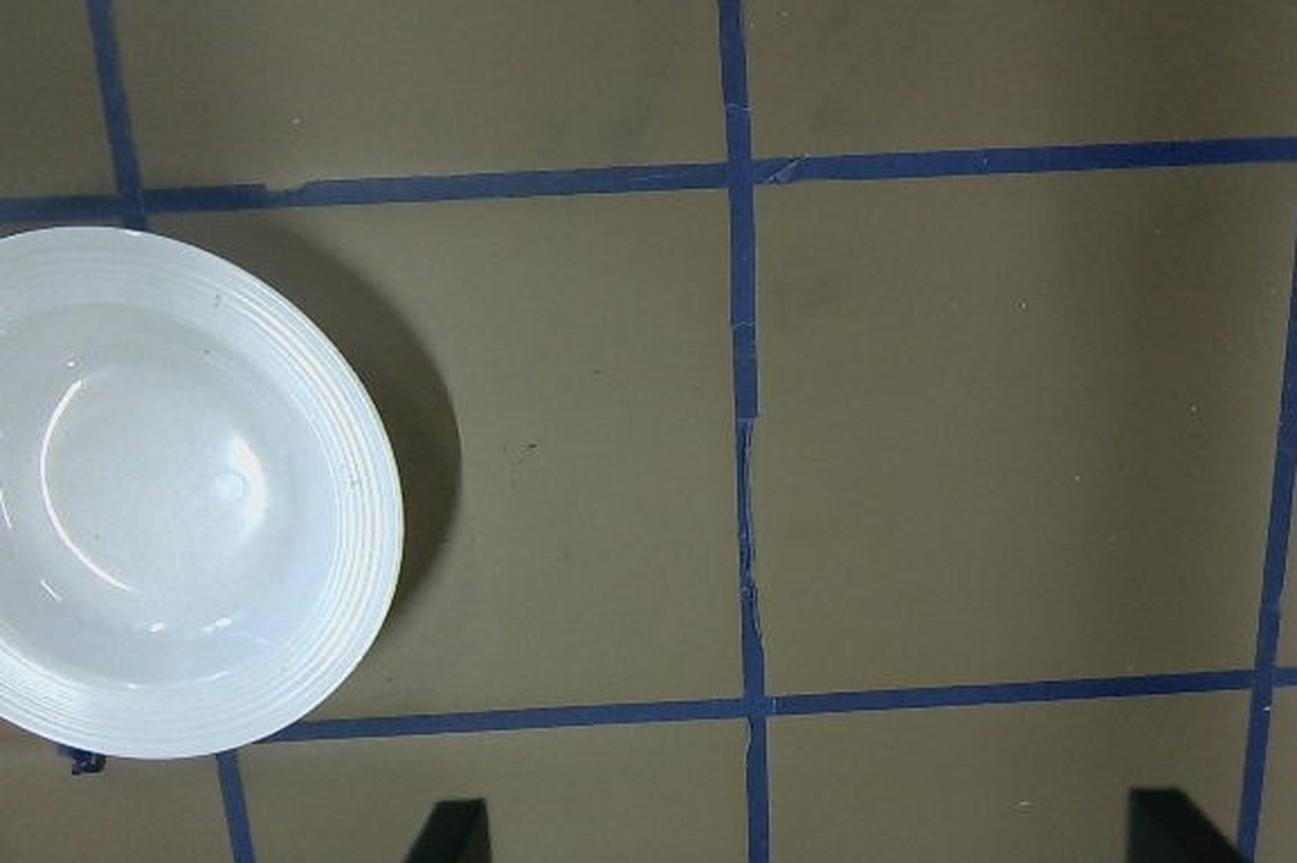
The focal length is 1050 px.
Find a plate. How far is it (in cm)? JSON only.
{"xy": [203, 520], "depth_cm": 44.4}
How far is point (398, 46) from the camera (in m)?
0.410
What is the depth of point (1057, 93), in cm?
42.1
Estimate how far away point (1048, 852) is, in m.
0.508
